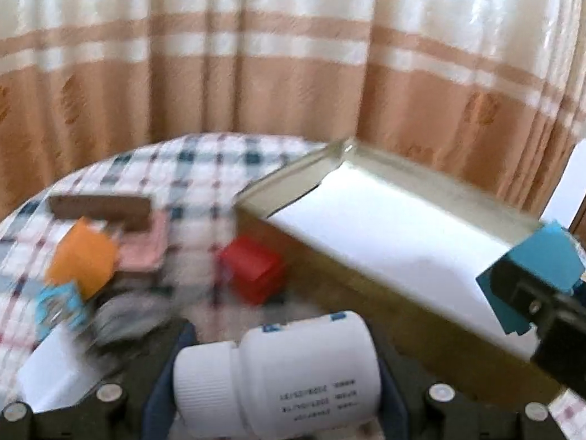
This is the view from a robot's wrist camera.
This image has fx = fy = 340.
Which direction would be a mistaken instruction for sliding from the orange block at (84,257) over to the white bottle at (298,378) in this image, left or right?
Left.

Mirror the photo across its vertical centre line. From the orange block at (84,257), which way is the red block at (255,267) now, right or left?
Left.

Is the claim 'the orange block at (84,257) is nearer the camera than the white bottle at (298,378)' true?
No.

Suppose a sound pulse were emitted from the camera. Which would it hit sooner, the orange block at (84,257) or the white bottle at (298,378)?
The white bottle.

